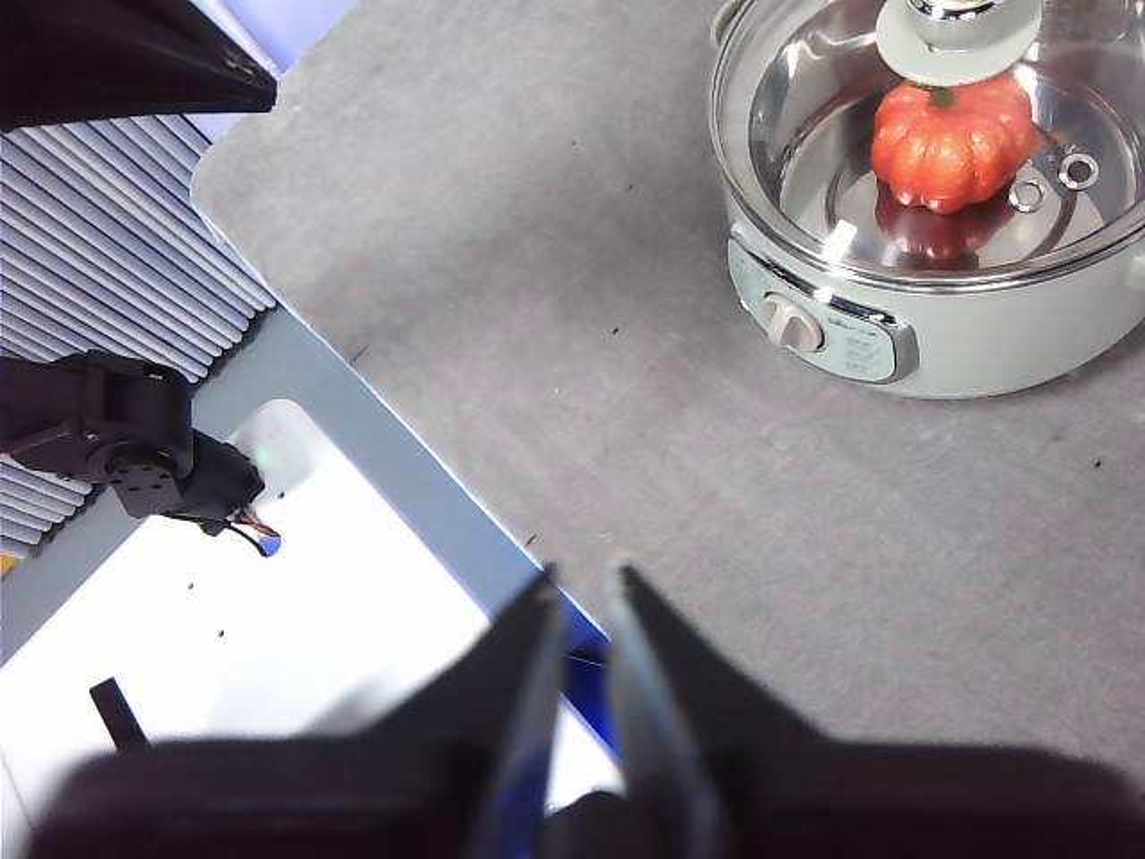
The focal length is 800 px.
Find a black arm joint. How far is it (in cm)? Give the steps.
Pixel: (126, 450)
Endpoints: (122, 504), (149, 364)
Size in the image = √((149 - 122)² + (504 - 364)²) = 143 px
Real size ≈ 8.8 cm
Depth = focal length · real size / size in the image = 800 · 8.8 / 143 = 49.2 cm
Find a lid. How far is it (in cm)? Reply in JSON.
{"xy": [788, 108], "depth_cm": 48.9}
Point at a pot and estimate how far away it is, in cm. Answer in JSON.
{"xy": [1002, 349], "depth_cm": 39.9}
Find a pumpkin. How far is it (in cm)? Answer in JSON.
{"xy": [949, 145], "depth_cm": 42.2}
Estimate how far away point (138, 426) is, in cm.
46.5
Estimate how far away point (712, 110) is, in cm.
44.8
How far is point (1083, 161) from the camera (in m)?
0.455
